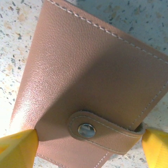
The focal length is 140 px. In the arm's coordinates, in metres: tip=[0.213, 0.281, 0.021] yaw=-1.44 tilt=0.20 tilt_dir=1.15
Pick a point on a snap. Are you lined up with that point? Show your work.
Snap: at (86, 129)
Where the gripper would land: (89, 136)
Offset right in the image: about 0.001 m
Offset up in the image: about 0.015 m
Image right, in the arm's axes = (cos(yaw), sin(yaw)) = (cos(-1.44), sin(-1.44)) = (0.130, -0.991)
Image up, in the arm's axes = (-sin(yaw), cos(yaw)) = (0.991, 0.130)
Move = offset right * image right + offset up * image up = 0.001 * (0.130, -0.991) + 0.015 * (0.991, 0.130) = (0.015, 0.001) m
New position = tip + move = (0.213, 0.281) + (0.015, 0.001) = (0.228, 0.282) m
Length of the move = sqrt(0.015^2 + 0.001^2) = 0.015 m
Lined up (within 0.02 m)? 0.015 < 0.02, so yes
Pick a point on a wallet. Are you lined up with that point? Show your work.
Wallet: at (94, 80)
Where the gripper would land: (89, 136)
Offset right in the image: about 0.005 m
Offset up in the image: about 0.043 m
Image right, in the arm's axes = (cos(yaw), sin(yaw)) = (cos(-1.44), sin(-1.44)) = (0.130, -0.991)
Image up, in the arm's axes = (-sin(yaw), cos(yaw)) = (0.991, 0.130)
Move = offset right * image right + offset up * image up = 0.005 * (0.130, -0.991) + 0.043 * (0.991, 0.130) = (0.043, 0.001) m
New position = tip + move = (0.213, 0.281) + (0.043, 0.001) = (0.256, 0.282) m
Length of the move = sqrt(0.043^2 + 0.001^2) = 0.043 m
Lined up (within 0.02 m)? 0.043 >= 0.02, so no
